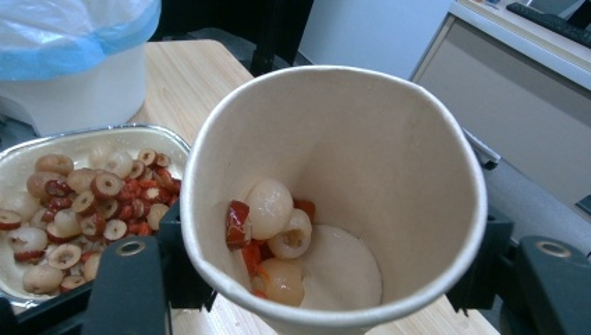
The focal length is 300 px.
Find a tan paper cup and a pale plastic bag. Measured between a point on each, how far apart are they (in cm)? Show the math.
Tan paper cup: at (335, 129), depth ≈ 11.8 cm
Pale plastic bag: at (60, 34), depth ≈ 26.5 cm
Difference in the image plane ≈ 24.5 cm
Depth difference = 26.5 − 11.8 = 14.7 cm
Total distance = √(difference in the image plane² + depth difference²) = √(24.5² + 14.7²) = 28.6 cm
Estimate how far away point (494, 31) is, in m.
1.120
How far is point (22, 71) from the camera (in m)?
0.268
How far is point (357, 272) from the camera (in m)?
0.130
